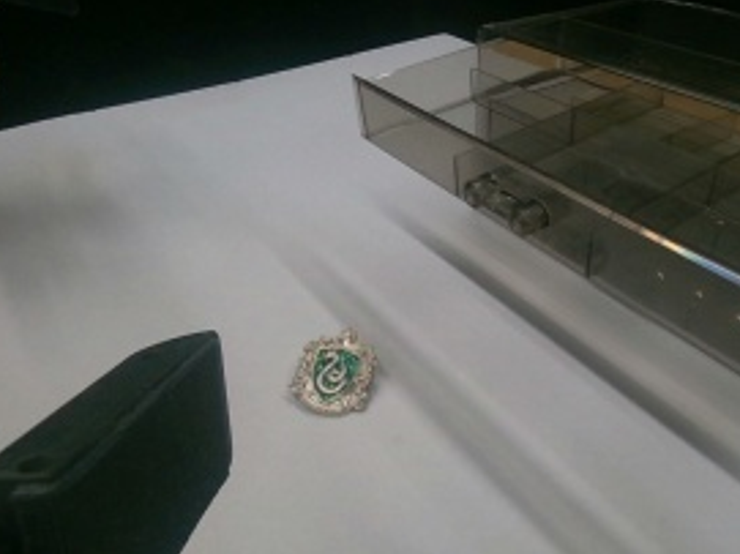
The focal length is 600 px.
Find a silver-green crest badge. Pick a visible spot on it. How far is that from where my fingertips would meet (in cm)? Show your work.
Where the fingertips would meet: pixel (480, 351), depth ≈ 11.2 cm
Silver-green crest badge: pixel (334, 367), depth ≈ 24.9 cm
Ahead = object depth - fingertip depth = 24.9 - 11.2 = 13.7 cm
Right of the fingertips ≈ -5.0 cm
Down from the fingertips ≈ 1.5 cm
Straight-line distance = √(ahead² + right² + down²) = √(13.7² + (-5.0)² + 1.5²) = 14.7 cm
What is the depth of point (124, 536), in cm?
6.6
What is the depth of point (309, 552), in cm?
19.6
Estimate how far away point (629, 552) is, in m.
0.195
